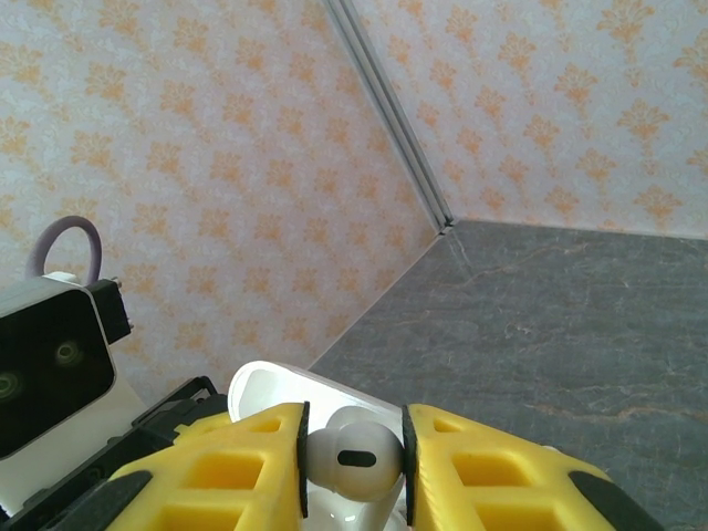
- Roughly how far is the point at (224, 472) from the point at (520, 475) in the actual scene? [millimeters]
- Best guess: 47 mm.
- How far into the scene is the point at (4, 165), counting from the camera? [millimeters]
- The point at (4, 165) sits about 551 mm away.
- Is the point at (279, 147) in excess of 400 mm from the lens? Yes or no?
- Yes
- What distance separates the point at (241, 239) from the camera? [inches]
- Around 29 in.
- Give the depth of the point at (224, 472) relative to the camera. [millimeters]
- Depth: 71 mm.
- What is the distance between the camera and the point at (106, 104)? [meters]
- The depth is 0.60 m.
